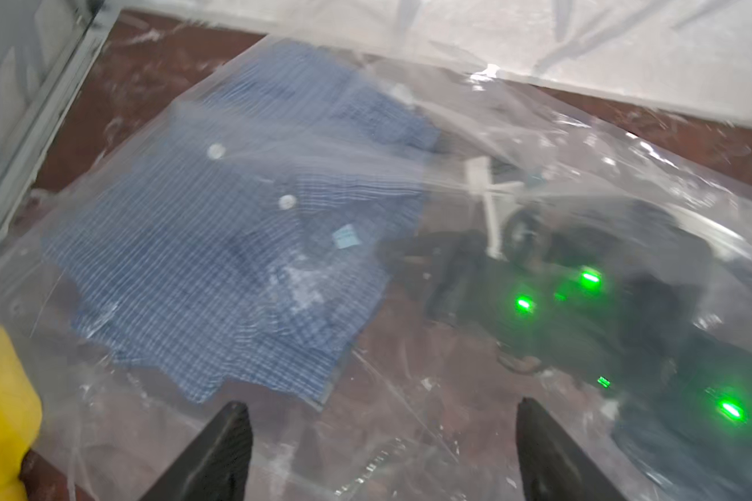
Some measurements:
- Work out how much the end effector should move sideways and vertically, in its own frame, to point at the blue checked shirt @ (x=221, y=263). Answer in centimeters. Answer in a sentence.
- The in-plane displacement from the gripper axis to the blue checked shirt @ (x=221, y=263) amounts to 14.4 centimeters to the left and 11.0 centimeters down.
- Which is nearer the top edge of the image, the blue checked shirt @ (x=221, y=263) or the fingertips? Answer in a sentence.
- The blue checked shirt @ (x=221, y=263) is closer to the top edge than the fingertips.
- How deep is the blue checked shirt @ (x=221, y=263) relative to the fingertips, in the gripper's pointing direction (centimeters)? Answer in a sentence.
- Moving straight along its axis, the tool tip reaches the level of the blue checked shirt @ (x=221, y=263) after 21.6 centimeters.
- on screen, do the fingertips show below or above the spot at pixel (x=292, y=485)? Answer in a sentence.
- The fingertips appear above the spot at pixel (x=292, y=485) in the 2D image.
